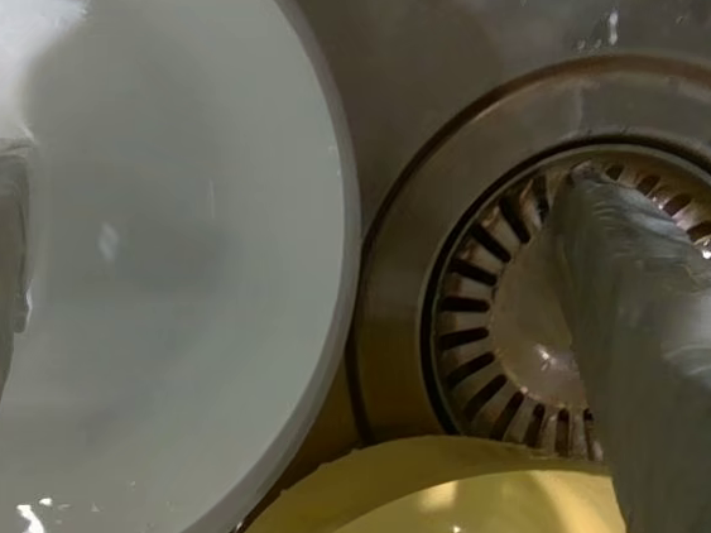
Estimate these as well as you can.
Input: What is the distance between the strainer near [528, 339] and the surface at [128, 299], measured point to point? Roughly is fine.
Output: 95 millimetres
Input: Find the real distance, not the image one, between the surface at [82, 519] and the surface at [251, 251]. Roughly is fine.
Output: 62 millimetres
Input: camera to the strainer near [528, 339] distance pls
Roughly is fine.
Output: 201 millimetres
